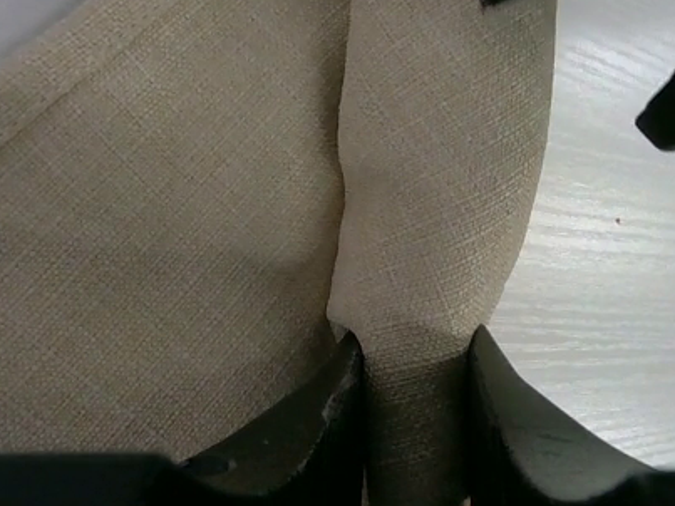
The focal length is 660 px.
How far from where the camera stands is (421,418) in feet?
0.41

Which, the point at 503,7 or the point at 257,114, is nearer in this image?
the point at 503,7

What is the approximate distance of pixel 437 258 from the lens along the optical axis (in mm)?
125

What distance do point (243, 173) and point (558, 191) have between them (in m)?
0.10

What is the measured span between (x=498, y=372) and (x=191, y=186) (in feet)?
0.23

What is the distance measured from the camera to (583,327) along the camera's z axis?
19.1cm

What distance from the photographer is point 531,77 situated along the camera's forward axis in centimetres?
12.7

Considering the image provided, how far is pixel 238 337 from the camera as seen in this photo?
0.14 m

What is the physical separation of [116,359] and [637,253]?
0.16 m

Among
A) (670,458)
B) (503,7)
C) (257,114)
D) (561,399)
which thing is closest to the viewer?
(503,7)

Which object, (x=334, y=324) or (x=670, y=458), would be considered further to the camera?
(x=670, y=458)

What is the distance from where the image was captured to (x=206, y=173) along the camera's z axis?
0.455 ft

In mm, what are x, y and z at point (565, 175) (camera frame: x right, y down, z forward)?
(67, -23, 188)

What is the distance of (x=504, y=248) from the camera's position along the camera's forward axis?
0.13 m

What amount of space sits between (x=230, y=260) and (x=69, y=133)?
0.125ft

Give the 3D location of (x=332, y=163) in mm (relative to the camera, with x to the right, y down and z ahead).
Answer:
(-1, -20, 152)

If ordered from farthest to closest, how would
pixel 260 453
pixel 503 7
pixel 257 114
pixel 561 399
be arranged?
pixel 561 399, pixel 257 114, pixel 503 7, pixel 260 453

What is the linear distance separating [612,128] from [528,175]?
87 mm

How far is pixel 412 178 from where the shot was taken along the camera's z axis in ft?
0.42

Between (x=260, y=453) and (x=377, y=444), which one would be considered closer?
(x=260, y=453)

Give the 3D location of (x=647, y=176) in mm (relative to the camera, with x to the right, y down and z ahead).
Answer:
(102, -25, 207)

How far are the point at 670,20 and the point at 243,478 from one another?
21.8cm

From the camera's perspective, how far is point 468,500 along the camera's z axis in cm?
12.9
